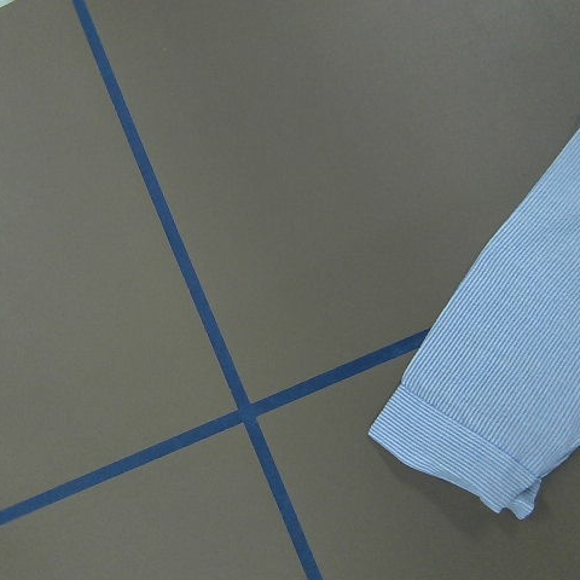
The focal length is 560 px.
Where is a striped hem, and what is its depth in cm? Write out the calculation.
Pixel: (429, 441)
Opposite edges: (444, 479), (474, 434)
Size in the image = √((474 − 444)² + (479 − 434)²) = 54 px
True size ≈ 3.7 cm
Depth = focal length × true size / size in the image = 560 × 3.7 / 54 = 38.4 cm
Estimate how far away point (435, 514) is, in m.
0.391
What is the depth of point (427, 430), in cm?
39.0
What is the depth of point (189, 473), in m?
0.418
